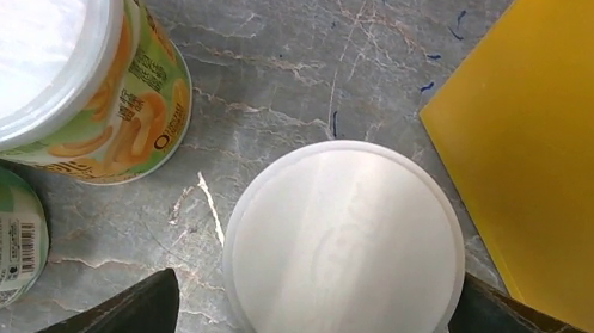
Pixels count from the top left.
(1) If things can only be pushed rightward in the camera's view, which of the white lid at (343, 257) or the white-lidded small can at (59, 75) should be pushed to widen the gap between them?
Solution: The white lid
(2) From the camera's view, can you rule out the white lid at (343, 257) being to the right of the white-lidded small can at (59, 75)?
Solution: No
